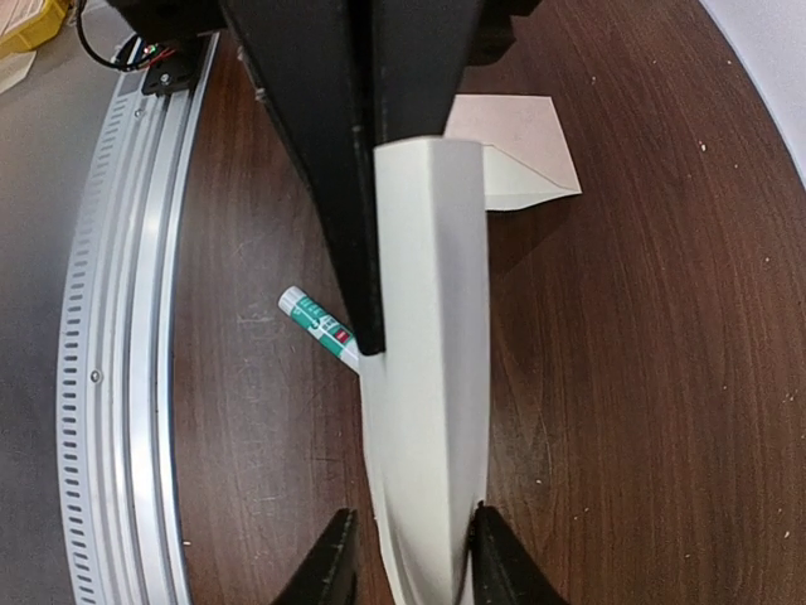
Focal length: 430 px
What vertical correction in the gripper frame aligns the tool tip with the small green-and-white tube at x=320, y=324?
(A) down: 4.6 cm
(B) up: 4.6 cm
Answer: A
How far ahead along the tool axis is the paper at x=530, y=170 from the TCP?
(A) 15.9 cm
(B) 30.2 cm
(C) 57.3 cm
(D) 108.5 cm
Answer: B
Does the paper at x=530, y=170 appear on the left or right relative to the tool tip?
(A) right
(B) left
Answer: A
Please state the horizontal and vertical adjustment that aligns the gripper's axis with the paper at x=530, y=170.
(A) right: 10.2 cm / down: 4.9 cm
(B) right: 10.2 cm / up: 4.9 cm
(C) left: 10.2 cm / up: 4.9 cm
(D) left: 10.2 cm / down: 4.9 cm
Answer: B
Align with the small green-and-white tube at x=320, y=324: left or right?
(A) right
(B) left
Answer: B
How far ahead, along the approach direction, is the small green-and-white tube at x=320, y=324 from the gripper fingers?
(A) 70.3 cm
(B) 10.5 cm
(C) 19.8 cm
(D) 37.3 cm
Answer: C
